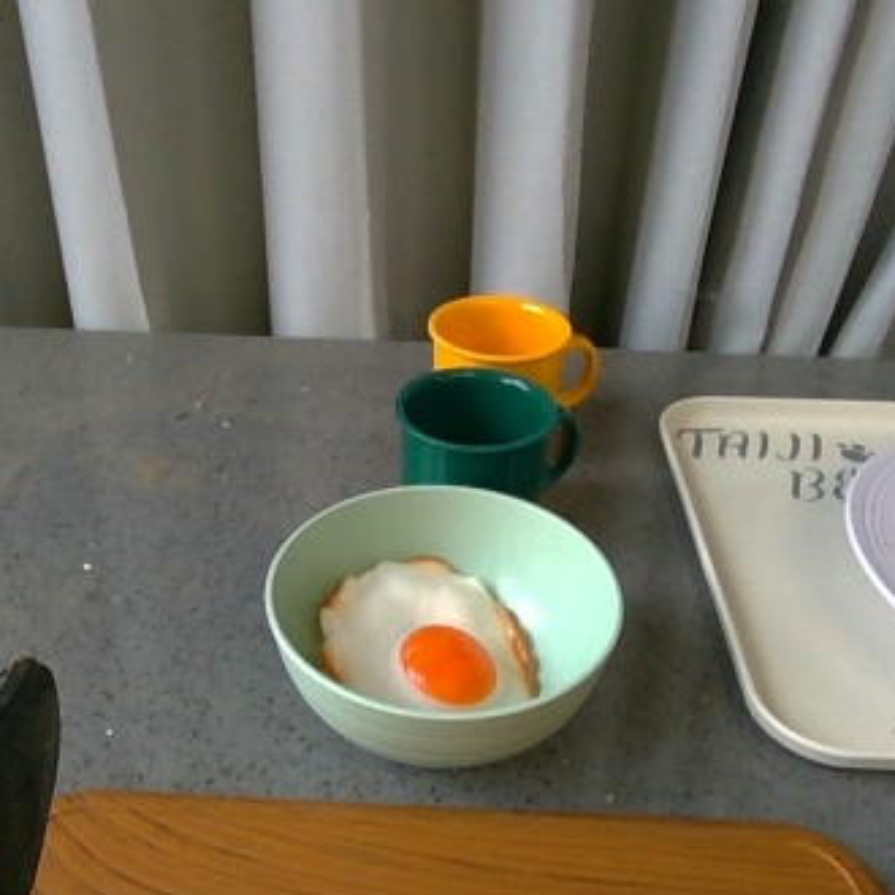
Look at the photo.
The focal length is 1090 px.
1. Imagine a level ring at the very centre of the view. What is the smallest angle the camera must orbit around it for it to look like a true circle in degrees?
59
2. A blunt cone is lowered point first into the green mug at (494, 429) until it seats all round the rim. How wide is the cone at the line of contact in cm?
7
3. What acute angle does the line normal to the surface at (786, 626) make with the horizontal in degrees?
89
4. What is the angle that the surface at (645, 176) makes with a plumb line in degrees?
3
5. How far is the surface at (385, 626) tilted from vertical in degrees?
80
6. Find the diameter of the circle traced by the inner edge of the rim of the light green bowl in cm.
12
